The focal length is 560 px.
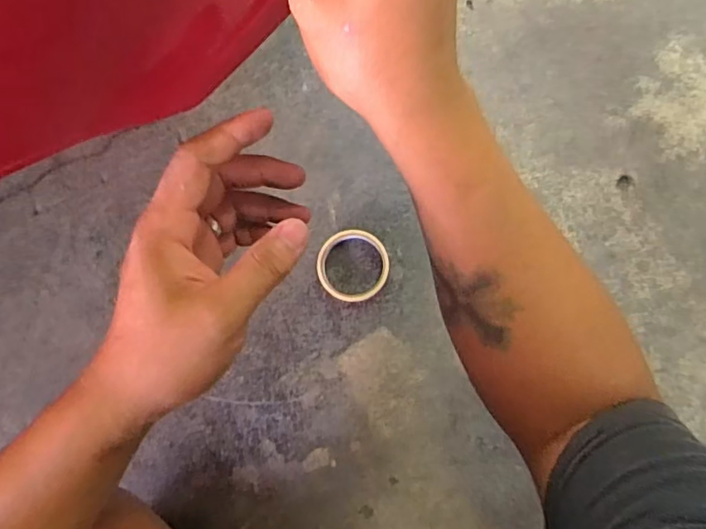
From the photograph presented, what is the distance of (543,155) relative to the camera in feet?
2.416

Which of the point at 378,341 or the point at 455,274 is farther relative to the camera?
the point at 378,341

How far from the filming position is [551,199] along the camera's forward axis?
0.734 meters

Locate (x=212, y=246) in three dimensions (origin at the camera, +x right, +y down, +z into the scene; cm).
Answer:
(-8.1, -1.0, 32.7)

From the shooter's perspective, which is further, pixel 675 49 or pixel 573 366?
pixel 675 49

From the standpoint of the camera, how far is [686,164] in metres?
0.733

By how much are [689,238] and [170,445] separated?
72.5cm

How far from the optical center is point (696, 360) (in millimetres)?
710

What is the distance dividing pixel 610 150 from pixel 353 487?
0.549m

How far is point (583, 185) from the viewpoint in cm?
73.2

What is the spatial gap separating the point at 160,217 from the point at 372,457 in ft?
1.757

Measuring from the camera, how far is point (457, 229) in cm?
30.4

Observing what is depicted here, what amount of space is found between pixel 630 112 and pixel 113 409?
2.369ft

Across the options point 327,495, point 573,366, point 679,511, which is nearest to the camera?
point 679,511

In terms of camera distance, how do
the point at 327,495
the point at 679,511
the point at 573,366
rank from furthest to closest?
the point at 327,495
the point at 573,366
the point at 679,511

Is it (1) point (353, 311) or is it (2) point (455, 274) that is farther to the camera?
(1) point (353, 311)

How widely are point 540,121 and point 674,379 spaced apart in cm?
37.3

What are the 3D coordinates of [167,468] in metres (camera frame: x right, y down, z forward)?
(-0.241, 0.265, 0.732)

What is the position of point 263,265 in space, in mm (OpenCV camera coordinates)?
(-44, 1, 277)

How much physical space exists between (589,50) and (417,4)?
1.935 feet

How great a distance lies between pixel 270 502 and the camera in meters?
0.722

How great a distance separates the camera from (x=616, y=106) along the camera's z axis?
745 millimetres

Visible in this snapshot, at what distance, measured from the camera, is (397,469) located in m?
0.719
